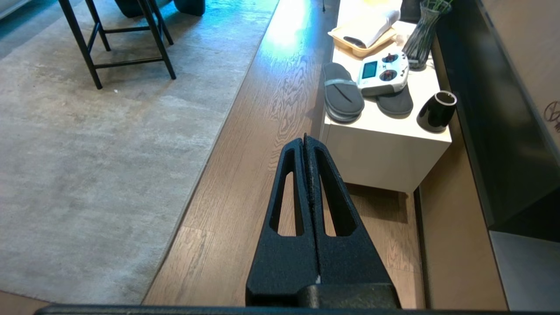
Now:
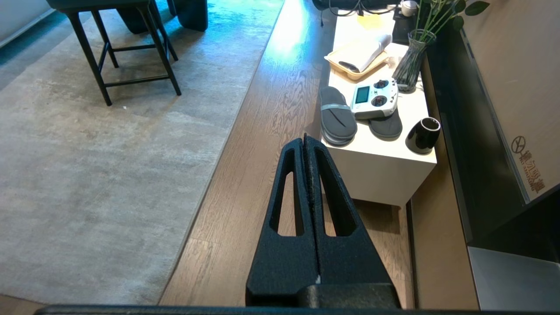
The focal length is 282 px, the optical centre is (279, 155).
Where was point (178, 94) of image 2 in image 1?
[173, 78]
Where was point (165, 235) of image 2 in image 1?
[155, 223]
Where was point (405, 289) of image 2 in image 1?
[414, 281]
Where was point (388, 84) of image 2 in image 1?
[398, 58]
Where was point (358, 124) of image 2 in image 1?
[365, 101]
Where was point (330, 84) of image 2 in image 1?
[334, 60]
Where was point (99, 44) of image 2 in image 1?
[90, 27]
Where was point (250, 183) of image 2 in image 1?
[247, 170]
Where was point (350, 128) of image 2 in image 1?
[357, 104]
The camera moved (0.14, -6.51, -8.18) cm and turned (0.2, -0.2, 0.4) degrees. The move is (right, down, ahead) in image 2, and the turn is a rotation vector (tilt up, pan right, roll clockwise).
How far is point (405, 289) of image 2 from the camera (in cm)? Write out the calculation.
Match in image 1: (414, 281)
Lens distortion: small
Corrected for the turn = (414, 281) rotated by (-0.2, 0.2, -0.4) degrees = (416, 281)
Disparity in x = 416 - 405 = 11 px
Pixels from centre = 416 - 279 = 137 px
Depth = (focal length * move right - pixels from centre * move ahead) / disparity = (282 * 0.14 - 137 * (-8.18)) / 11 = (39.48 - (-1120.66)) / 11 = 1160.14 / 11 = 105.5 cm
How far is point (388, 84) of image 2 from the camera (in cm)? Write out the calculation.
Match in image 1: (398, 58)
Lens distortion: small
Corrected for the turn = (398, 58) rotated by (-0.2, 0.2, -0.4) degrees = (398, 58)
Disparity in y = 58 - 84 = -26 px
Pixels from centre = 58 - 155 = -97 px
Depth = (focal length * move down - pixels from centre * move ahead) / disparity = (282 * (-6.51) - (-97) * (-8.18)) / (-26) = (-1835.82 - 793.46) / (-26) = -2629.28 / (-26) = 101.1 cm
